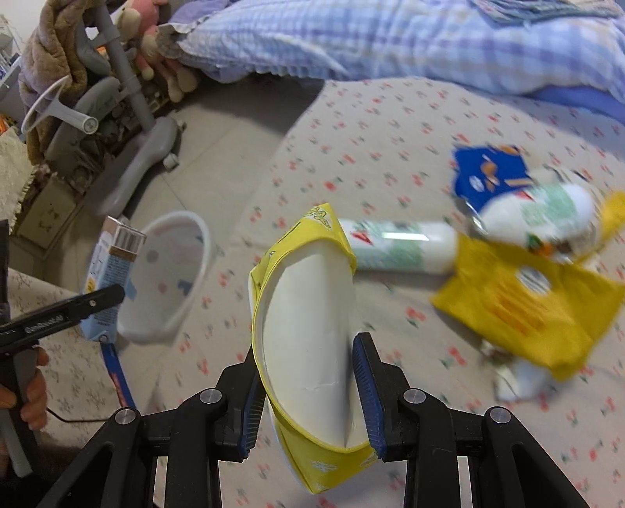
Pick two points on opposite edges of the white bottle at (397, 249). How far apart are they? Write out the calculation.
Physical size ≈ 3.7 cm
Edges: (397, 271), (398, 221)
Size in pixels = √((398 - 397)² + (271 - 221)²) = 50 px
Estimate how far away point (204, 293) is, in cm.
28.3
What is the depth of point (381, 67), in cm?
39.1
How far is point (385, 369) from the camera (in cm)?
8.6
